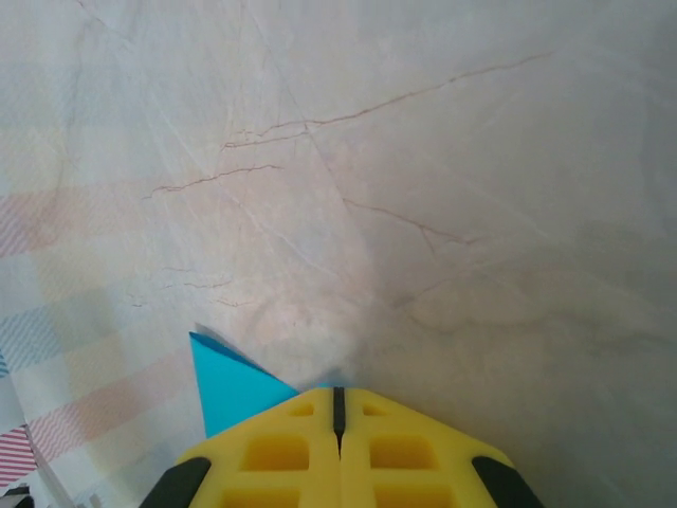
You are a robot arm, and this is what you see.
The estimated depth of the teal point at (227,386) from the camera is 0.135 m.
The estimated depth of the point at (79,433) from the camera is 0.348 m.
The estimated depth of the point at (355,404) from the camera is 0.081 m.
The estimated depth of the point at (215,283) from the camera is 0.126 m.
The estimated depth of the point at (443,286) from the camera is 0.073 m.
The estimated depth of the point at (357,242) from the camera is 0.084 m.
